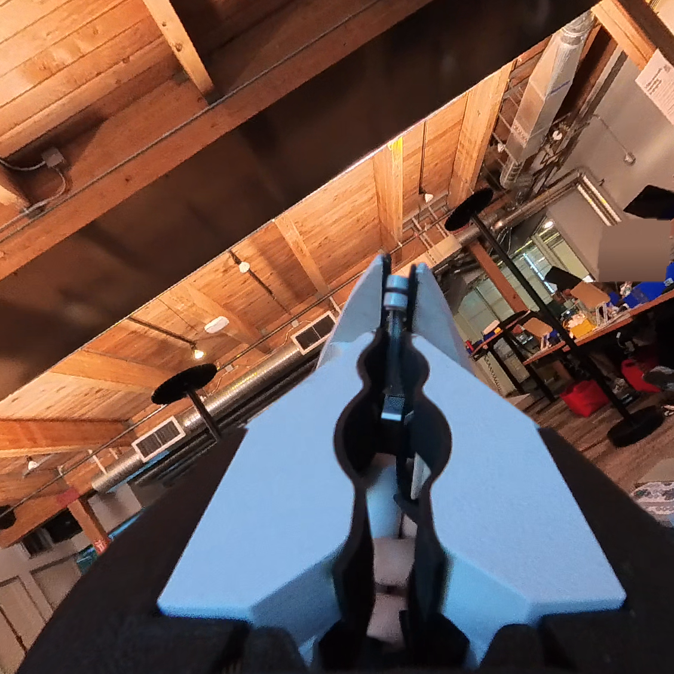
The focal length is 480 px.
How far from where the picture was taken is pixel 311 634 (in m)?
0.071

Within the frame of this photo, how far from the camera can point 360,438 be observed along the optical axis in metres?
0.102

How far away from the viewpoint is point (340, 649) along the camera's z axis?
0.494 feet

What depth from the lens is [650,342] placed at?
328.8 centimetres

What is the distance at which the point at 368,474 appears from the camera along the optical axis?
0.652 ft

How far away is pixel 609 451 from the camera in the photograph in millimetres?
2970

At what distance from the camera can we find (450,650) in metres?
0.144

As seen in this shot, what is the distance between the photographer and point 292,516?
0.249 ft

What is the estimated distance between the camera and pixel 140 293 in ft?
10.052
